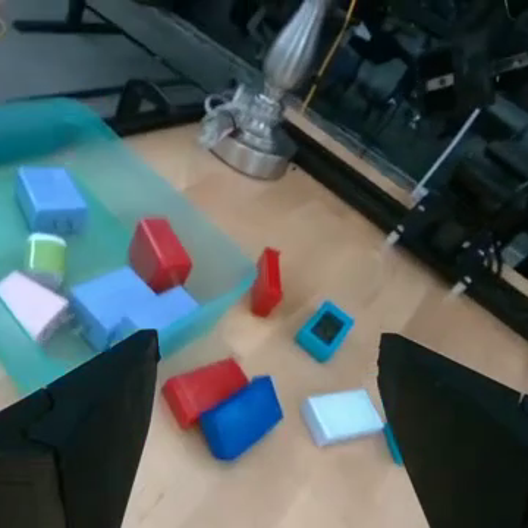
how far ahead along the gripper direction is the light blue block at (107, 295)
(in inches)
Around 8.6 inches to go.
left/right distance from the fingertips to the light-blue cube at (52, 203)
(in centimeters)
Just about 15.4 centimeters to the left.
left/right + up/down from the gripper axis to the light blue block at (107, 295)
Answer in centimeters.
Shift 9.3 centimeters to the left and 7.9 centimeters down.
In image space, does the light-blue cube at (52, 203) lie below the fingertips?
No.
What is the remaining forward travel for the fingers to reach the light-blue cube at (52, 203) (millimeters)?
Approx. 295 millimeters.
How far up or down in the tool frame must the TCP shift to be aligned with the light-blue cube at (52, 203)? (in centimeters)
The up/down offset of the light-blue cube at (52, 203) from the tool axis, in the end effector's frame, is 2.8 centimeters down.
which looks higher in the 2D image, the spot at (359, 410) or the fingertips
The fingertips are higher in the 2D image.
